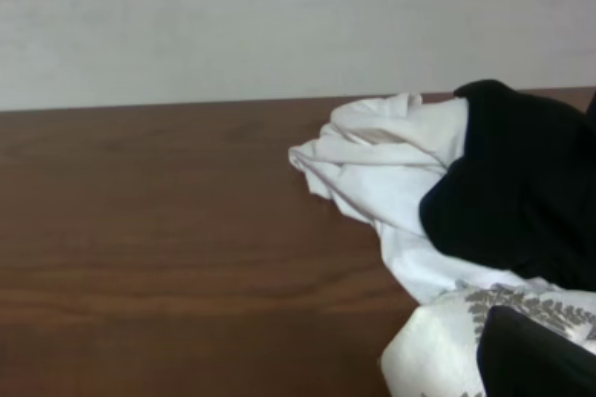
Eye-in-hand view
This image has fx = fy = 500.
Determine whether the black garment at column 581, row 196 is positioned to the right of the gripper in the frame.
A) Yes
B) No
A

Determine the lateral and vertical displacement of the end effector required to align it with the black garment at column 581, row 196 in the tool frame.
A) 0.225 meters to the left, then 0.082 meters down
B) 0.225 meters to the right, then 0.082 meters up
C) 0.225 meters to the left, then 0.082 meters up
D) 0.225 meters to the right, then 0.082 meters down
D

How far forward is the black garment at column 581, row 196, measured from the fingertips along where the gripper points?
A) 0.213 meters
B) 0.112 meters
A

